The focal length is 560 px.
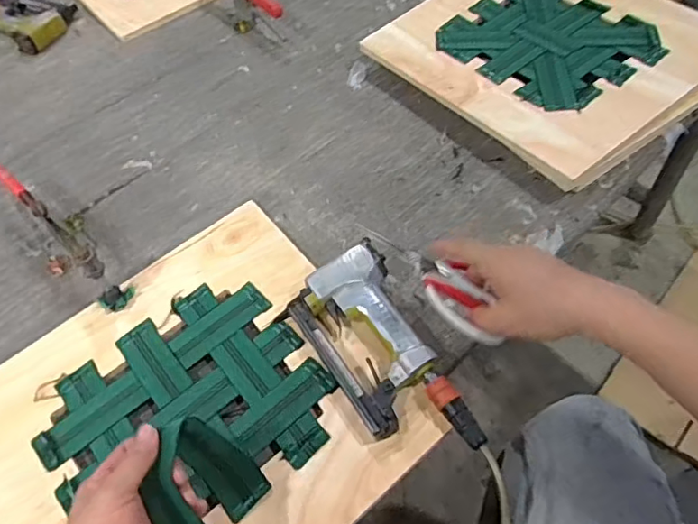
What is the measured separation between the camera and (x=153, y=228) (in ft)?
2.570

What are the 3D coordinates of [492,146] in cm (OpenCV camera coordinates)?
(20.1, -16.2, 77.7)

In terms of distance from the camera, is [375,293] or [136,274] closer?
[375,293]

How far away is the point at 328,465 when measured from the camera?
571mm

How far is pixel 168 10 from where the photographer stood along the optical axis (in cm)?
106.9

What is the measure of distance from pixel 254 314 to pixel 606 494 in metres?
0.409

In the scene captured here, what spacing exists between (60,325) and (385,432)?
416 millimetres

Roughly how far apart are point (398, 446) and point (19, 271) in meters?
0.559

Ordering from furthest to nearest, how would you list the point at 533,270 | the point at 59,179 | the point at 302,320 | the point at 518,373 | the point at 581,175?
the point at 518,373, the point at 59,179, the point at 581,175, the point at 302,320, the point at 533,270

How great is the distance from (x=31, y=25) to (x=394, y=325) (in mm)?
924

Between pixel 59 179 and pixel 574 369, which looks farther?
pixel 574 369

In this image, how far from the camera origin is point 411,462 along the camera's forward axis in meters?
0.559

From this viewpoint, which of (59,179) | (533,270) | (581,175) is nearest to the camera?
(533,270)

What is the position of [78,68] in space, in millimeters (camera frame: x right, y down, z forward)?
(-488, -350, 999)

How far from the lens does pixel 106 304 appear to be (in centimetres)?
68.9

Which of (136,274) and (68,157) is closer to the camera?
(136,274)

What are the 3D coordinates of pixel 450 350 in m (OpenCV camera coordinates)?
(0.114, 0.099, 0.639)

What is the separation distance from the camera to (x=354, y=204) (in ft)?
2.502

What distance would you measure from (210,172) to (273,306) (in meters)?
0.265

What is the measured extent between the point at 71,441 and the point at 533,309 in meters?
0.495

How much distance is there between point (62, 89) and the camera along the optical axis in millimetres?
970

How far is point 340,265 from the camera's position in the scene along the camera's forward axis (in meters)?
0.646

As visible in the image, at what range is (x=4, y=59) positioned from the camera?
3.385 feet
